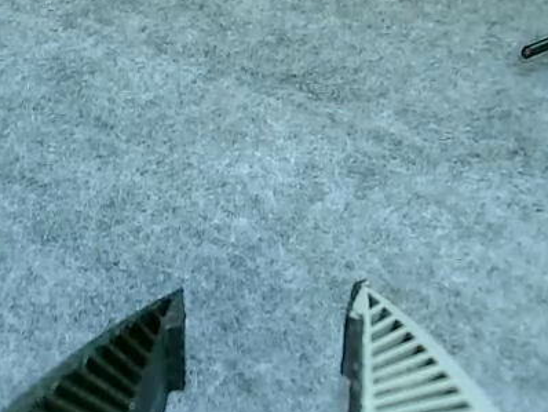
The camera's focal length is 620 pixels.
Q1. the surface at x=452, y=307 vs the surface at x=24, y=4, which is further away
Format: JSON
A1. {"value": "surface at x=24, y=4"}

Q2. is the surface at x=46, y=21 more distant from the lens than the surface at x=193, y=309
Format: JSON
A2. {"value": true}

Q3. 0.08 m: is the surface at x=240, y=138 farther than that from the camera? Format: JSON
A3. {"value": true}

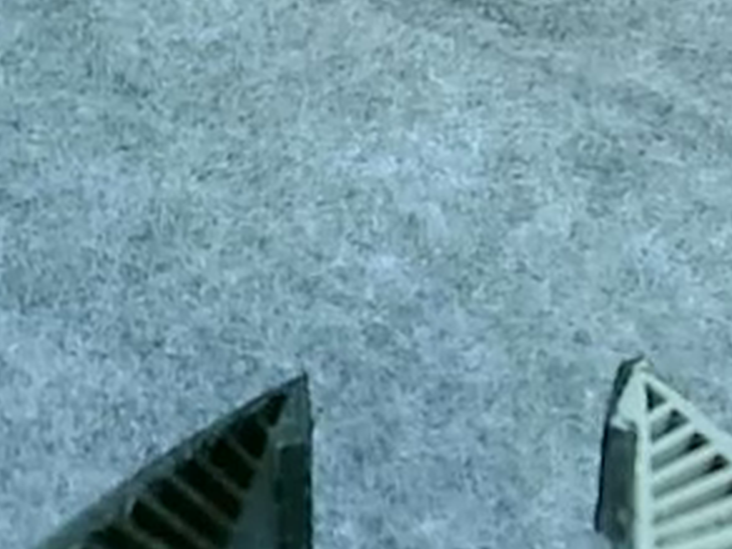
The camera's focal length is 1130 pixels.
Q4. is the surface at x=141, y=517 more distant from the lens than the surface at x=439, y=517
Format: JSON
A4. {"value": false}

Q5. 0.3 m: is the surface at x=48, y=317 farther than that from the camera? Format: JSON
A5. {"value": false}

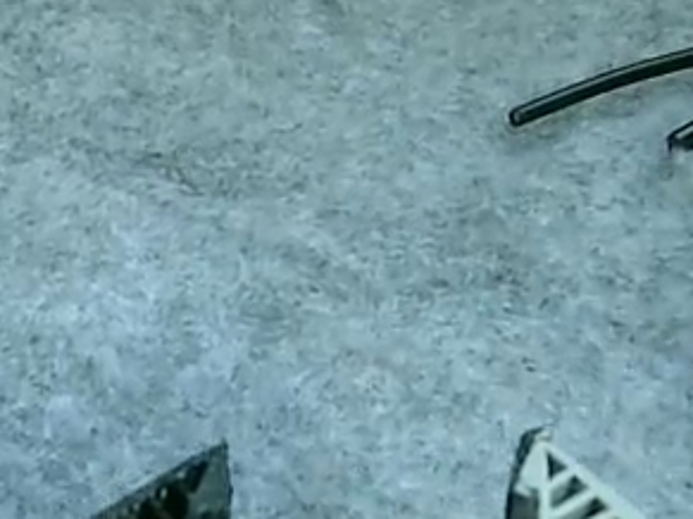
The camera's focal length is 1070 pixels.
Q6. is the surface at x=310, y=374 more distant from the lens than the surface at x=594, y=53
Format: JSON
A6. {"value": false}

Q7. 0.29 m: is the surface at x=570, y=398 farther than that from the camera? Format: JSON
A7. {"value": false}

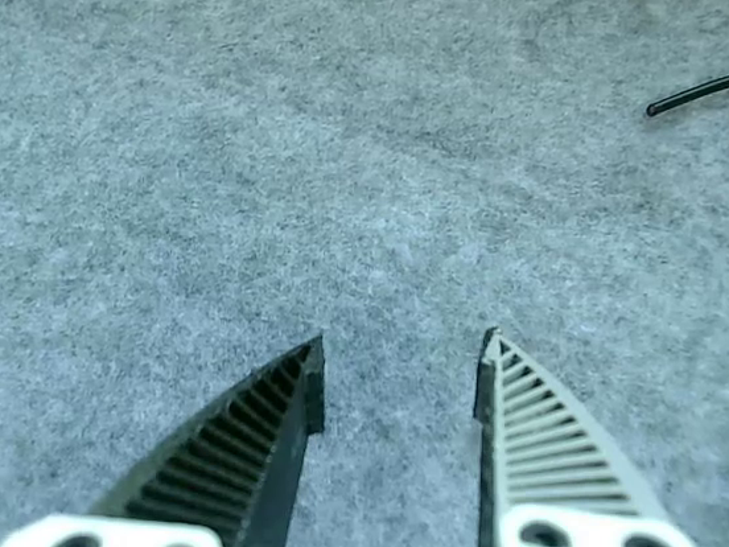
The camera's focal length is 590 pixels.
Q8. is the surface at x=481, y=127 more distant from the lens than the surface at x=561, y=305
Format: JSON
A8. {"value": true}

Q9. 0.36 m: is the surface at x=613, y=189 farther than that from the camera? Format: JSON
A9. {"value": false}

